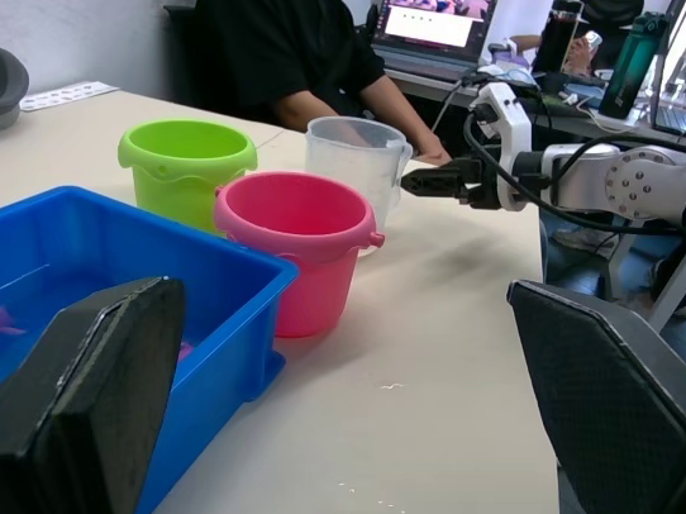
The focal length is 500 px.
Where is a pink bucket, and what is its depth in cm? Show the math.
Location: (308, 219)
Opposite edges: (268, 172), (344, 307)
Apparent span = √((344 - 268)² + (307 - 172)²) = 155 px
Actual span ≈ 12.7 cm
Distance from the camera = focal length · actual span / apparent span = 500 · 12.7 / 155 = 41.0 cm
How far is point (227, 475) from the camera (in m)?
0.275
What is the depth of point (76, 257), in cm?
37.9
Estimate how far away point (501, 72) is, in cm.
126.4
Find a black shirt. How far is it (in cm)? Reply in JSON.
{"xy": [275, 27], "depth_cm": 99.3}
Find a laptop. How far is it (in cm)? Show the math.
Location: (429, 10)
Opposite edges: (379, 14), (486, 37)
Apparent span = √((486 - 379)² + (37 - 14)²) = 109 px
Actual span ≈ 31.8 cm
Distance from the camera = focal length · actual span / apparent span = 500 · 31.8 / 109 = 145.9 cm
